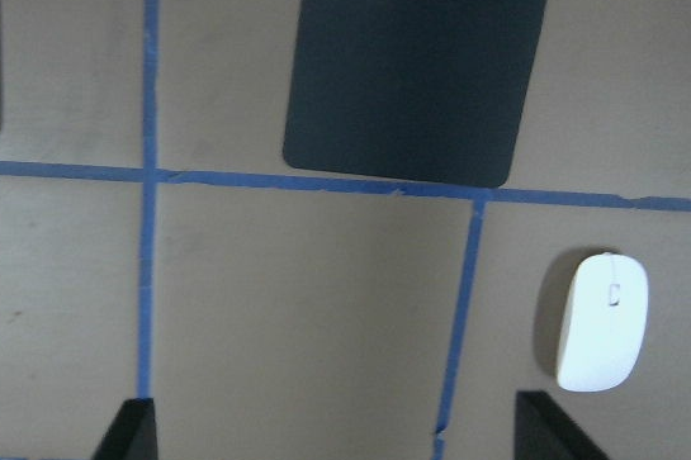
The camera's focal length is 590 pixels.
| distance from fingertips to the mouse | 0.346 m |
